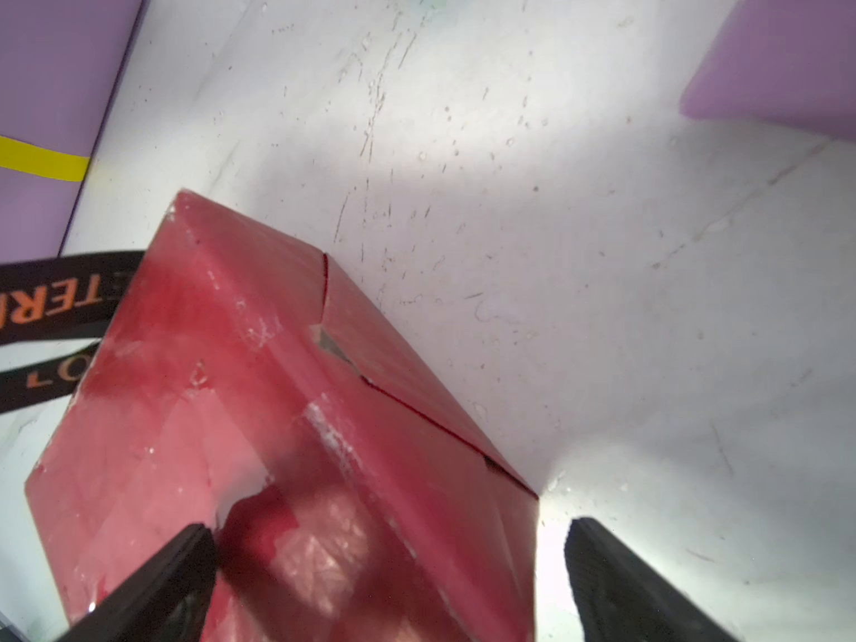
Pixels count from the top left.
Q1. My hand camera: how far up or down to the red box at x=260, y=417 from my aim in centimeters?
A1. Nudge it 2.8 cm up.

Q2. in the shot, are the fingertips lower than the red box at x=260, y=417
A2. Yes.

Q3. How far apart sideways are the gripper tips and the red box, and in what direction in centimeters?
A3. Probably 3.2 cm left.

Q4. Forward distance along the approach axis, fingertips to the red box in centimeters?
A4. I'd say 1.1 cm.

